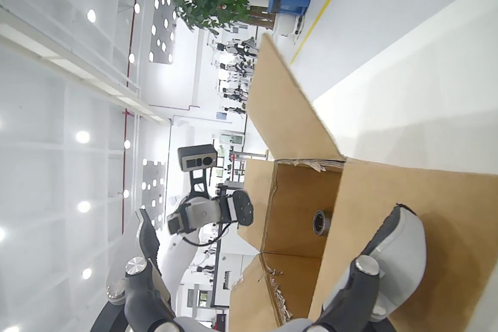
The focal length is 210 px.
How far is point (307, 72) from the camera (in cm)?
265.9
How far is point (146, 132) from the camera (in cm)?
571.7
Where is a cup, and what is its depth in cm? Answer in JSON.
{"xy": [320, 222], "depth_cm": 41.0}
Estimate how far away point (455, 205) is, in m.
0.120
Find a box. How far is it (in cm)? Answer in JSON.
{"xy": [424, 199], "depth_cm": 13.5}
